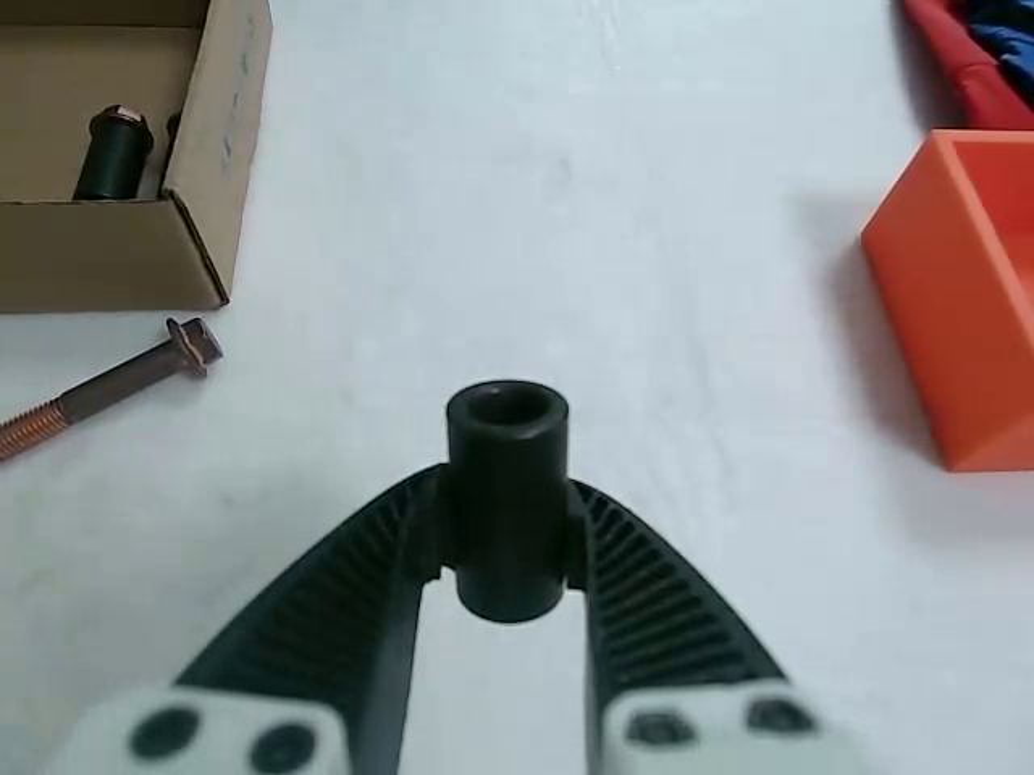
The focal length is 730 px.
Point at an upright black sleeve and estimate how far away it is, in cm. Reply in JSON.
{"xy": [504, 438], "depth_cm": 11.8}
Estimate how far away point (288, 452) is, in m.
0.223
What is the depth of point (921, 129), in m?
0.318
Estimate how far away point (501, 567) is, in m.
0.129
